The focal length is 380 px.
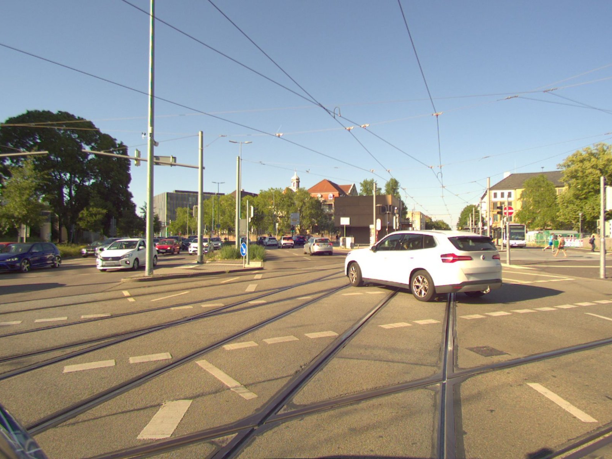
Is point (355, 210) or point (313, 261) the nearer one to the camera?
point (313, 261)

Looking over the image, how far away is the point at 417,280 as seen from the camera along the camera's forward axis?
900 centimetres

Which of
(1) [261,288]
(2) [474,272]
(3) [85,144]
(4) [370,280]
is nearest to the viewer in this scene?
(2) [474,272]

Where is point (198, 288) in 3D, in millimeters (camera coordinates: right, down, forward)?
(-3333, 1783, 11871)

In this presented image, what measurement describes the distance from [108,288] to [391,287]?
8.62 meters

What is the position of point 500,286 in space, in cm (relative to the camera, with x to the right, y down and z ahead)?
(399, 114, 786)

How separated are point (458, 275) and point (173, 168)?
17.4 meters

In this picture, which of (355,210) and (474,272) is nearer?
(474,272)

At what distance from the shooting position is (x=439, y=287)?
8.47 m

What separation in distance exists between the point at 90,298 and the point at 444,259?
8736 millimetres

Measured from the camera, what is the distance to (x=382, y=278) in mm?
10113

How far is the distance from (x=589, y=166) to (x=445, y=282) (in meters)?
91.2

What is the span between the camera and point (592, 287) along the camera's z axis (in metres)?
11.8

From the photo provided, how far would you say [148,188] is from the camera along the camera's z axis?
1384 cm

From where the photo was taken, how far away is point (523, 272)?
8217mm

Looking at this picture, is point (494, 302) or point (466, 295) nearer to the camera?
point (466, 295)

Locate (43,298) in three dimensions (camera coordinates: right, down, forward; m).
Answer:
(-6.79, 1.75, 9.87)

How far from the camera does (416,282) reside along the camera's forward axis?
9004 millimetres

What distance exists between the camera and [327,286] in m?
12.2

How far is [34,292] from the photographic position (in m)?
11.5

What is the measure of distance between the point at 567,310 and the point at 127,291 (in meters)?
11.3

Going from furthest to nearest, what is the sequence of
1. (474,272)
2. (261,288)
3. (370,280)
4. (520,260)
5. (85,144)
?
(85,144) → (261,288) → (370,280) → (520,260) → (474,272)

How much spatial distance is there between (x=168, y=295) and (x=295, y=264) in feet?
48.8
